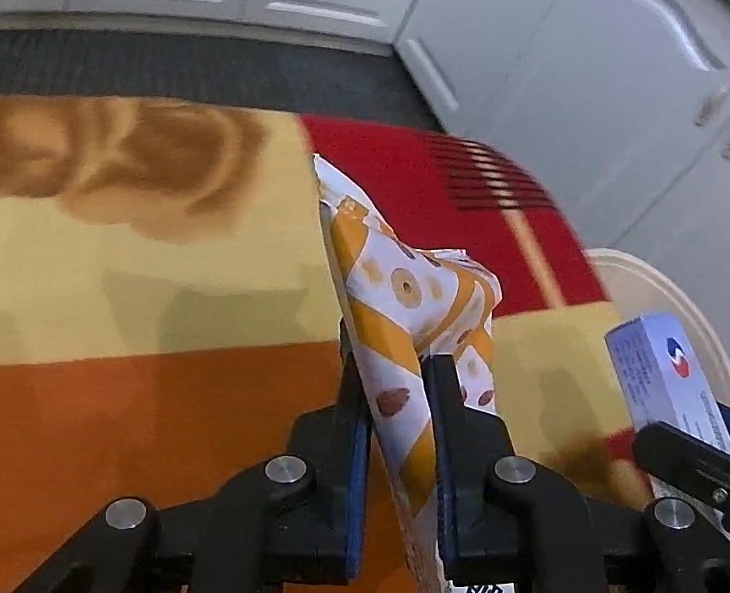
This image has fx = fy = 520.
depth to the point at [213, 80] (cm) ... 110.0
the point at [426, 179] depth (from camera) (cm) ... 32.2
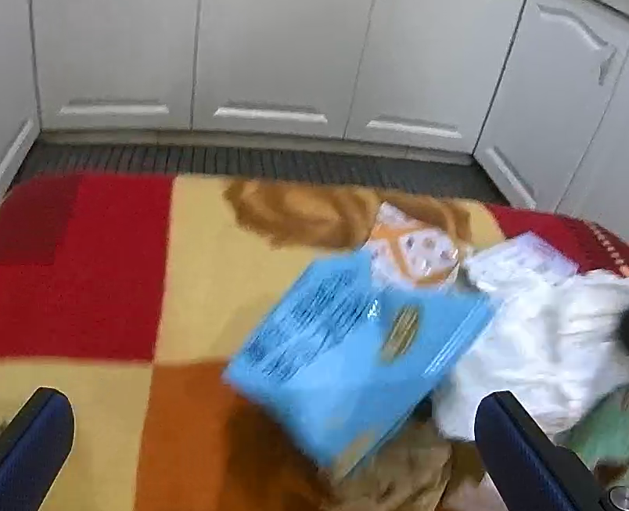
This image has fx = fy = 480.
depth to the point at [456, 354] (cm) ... 14.8
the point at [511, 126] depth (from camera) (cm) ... 134.6
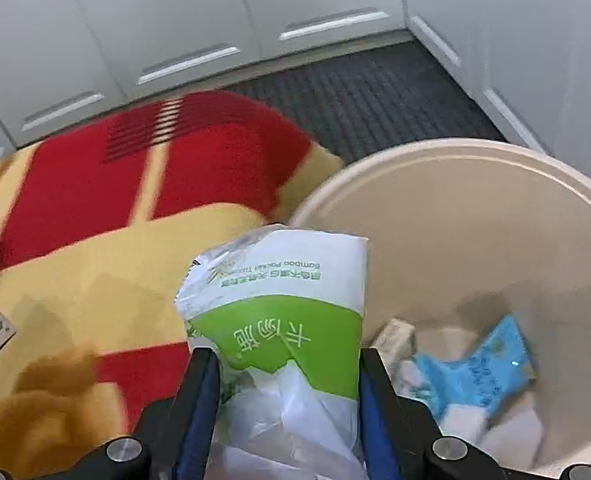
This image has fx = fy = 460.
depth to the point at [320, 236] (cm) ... 12.9
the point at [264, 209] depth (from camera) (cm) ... 26.7
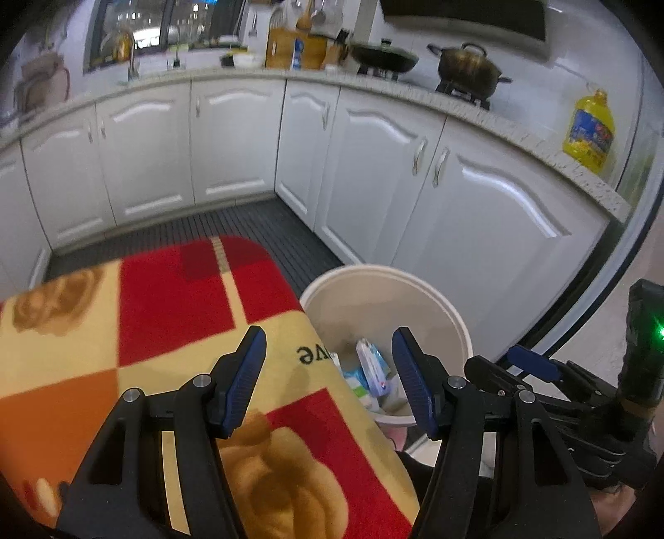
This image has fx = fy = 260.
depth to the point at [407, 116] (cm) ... 57.4
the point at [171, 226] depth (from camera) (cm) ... 111.3
